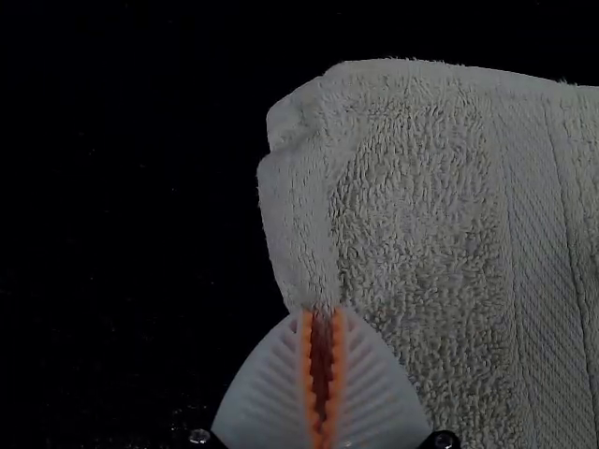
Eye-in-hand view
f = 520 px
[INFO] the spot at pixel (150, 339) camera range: 11.6 centimeters
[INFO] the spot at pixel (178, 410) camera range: 11.0 centimeters
